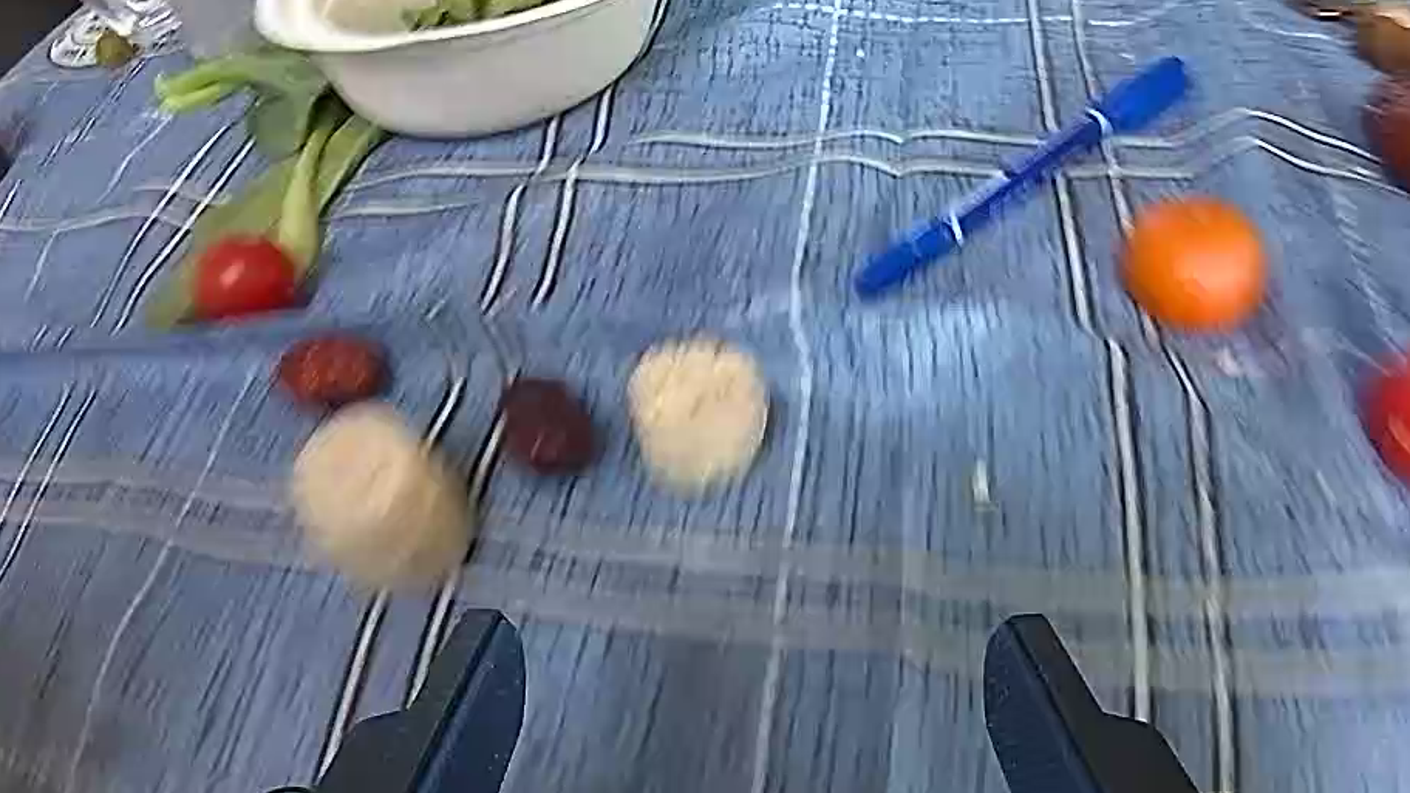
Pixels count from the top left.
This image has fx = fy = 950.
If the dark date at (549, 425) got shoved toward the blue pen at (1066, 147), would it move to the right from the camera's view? yes
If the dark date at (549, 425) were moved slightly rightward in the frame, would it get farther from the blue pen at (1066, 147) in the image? no
